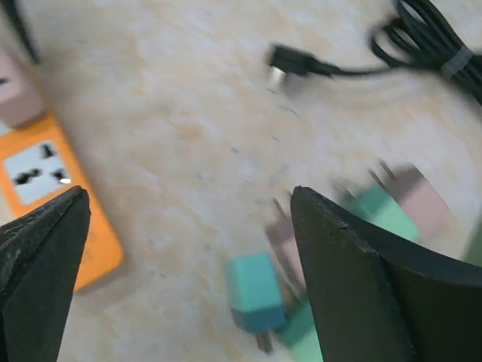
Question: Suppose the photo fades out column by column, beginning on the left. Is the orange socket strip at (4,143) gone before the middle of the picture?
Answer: yes

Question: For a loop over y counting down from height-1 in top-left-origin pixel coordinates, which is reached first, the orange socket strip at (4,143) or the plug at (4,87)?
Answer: the orange socket strip

